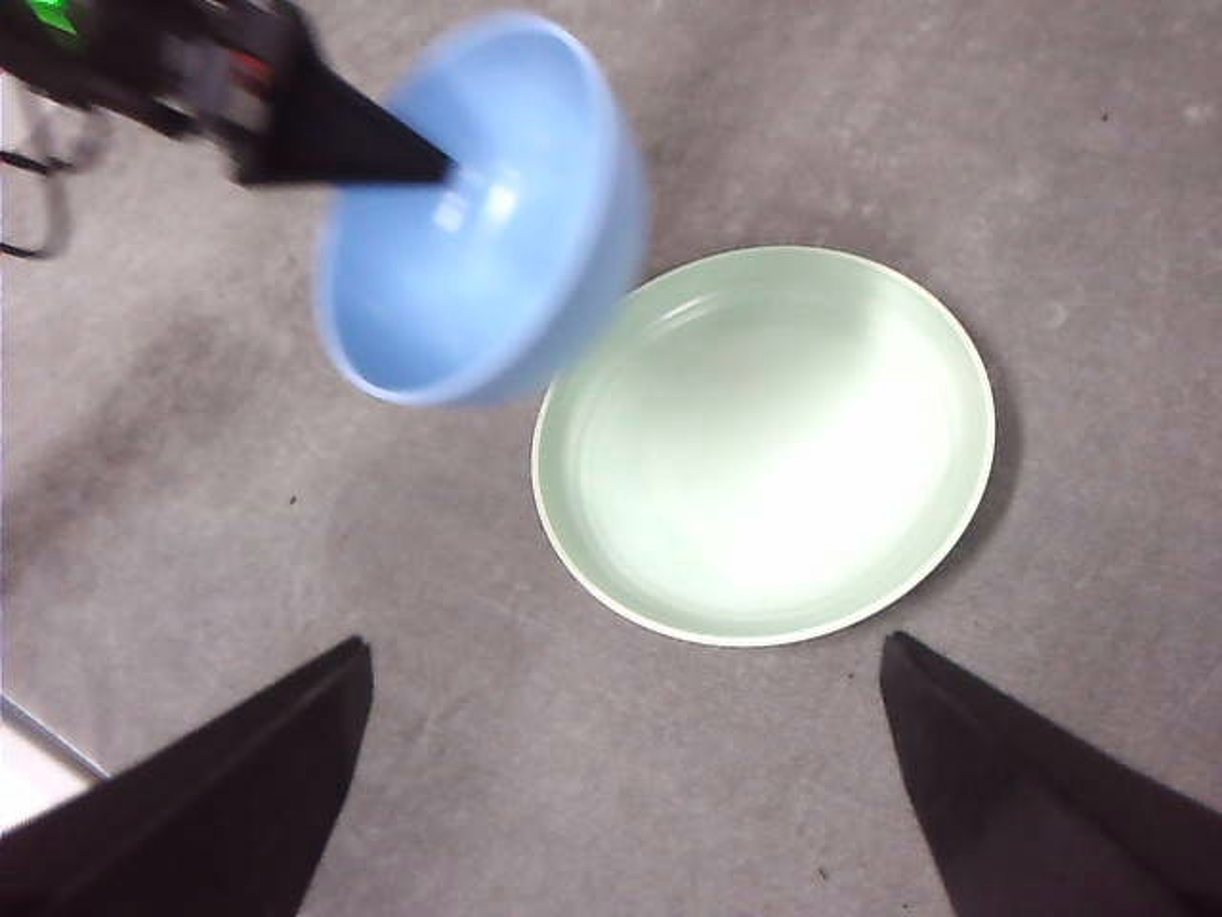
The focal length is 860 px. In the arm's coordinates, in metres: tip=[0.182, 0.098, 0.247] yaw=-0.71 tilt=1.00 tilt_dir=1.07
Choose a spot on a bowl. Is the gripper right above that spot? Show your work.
Bowl: pixel (480, 213)
Where the gripper would land: (827, 889)
Offset right in the picture ≈ -0.102 m
Offset up in the picture ≈ 0.250 m
Picture right, in the arm's axes = (cos(yaw), sin(yaw)) = (cos(-0.71), sin(-0.71)) = (0.758, -0.652)
Picture up, in the arm's axes = (-sin(yaw), cos(yaw)) = (0.652, 0.758)
Move = offset right · picture right + offset up · picture up = -0.102 · (0.758, -0.652) + 0.250 · (0.652, 0.758) = (0.086, 0.256) m
New position = tip + move = (0.182, 0.098) + (0.086, 0.256) = (0.268, 0.354) m
Length of the move = √(0.086² + 0.256²) = 0.270 m
Lined up (within 0.02 m)? 0.270 ≥ 0.02, so no
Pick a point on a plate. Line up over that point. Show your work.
Plate: pixel (783, 449)
Where the gripper would land: (827, 889)
Offset right in the picture ≈ 0.005 m (measured parallel to the ground, though from here the point appears left of the landing spot)
Offset up in the picture ≈ 0.176 m
Picture right, in the arm's axes = (cos(yaw), sin(yaw)) = (cos(-0.71), sin(-0.71)) = (0.758, -0.652)
Picture up, in the arm's axes = (-sin(yaw), cos(yaw)) = (0.652, 0.758)
Move = offset right · picture right + offset up · picture up = 0.005 · (0.758, -0.652) + 0.176 · (0.652, 0.758) = (0.119, 0.130) m
New position = tip + move = (0.182, 0.098) + (0.119, 0.130) = (0.301, 0.228) m
Length of the move = √(0.119² + 0.130²) = 0.176 m
Lined up to begin with (within 0.02 m)? 0.176 ≥ 0.02, so no
